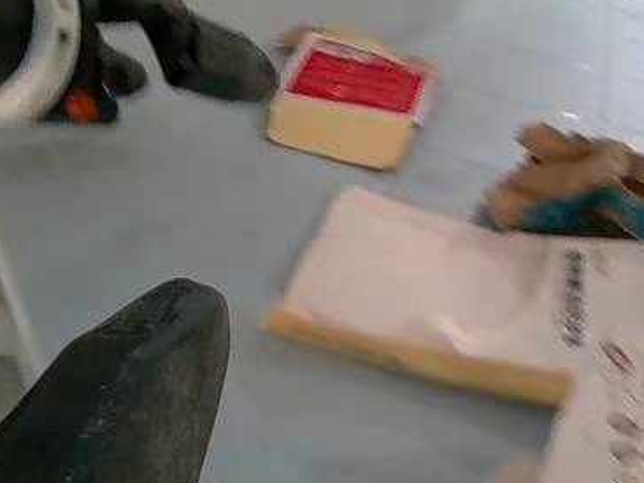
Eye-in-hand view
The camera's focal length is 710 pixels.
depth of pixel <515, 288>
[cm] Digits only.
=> 28.7
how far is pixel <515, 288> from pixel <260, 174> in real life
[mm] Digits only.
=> 131
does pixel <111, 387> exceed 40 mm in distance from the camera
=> yes
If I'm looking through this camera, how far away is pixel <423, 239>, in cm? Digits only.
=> 31.6
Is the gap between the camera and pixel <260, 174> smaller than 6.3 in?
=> no
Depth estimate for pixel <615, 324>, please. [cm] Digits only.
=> 26.1
